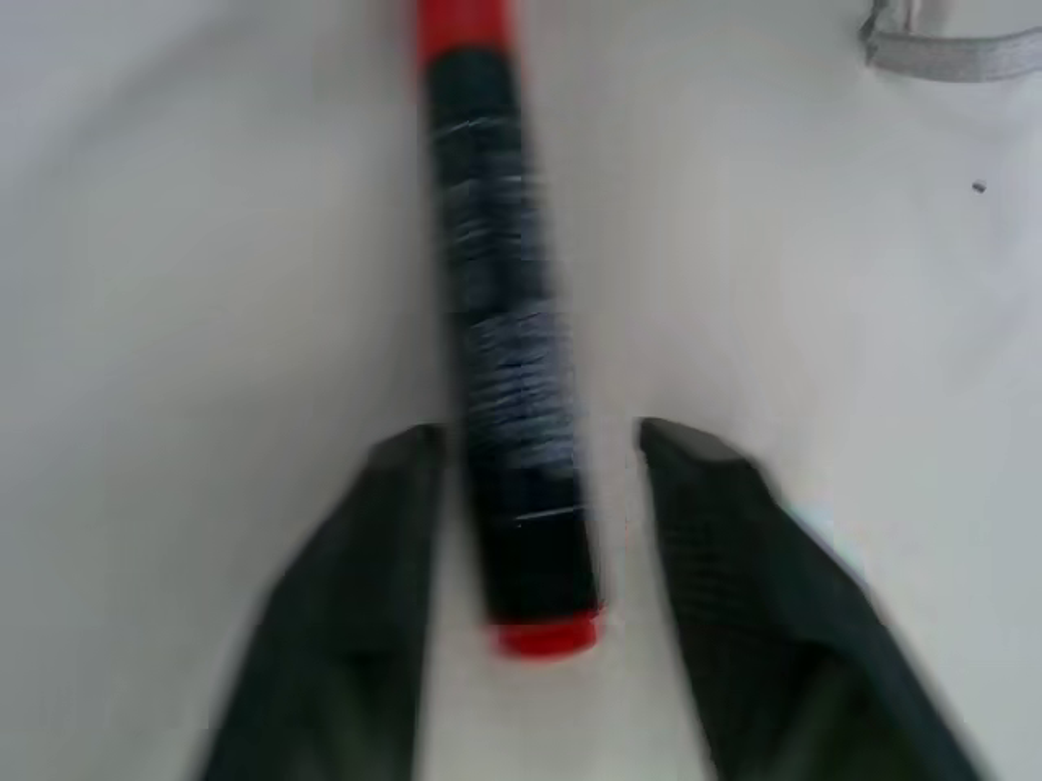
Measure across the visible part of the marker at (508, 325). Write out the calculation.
Real size ≈ 1.7 cm
Edge pixels: (449, 333), (559, 319)
Apparent size = √((559 - 449)² + (333 - 319)²) = 111 px
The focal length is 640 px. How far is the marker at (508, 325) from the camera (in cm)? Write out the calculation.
Distance = focal length · real size / apparent size = 640 · 1.7 / 111 = 9.8 cm
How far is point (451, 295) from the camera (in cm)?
10.2
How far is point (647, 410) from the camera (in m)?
0.110
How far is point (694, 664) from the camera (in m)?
0.077
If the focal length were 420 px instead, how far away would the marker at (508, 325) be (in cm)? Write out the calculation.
Distance = focal length · real size / apparent size = 420 · 1.7 / 111 = 6.4 cm
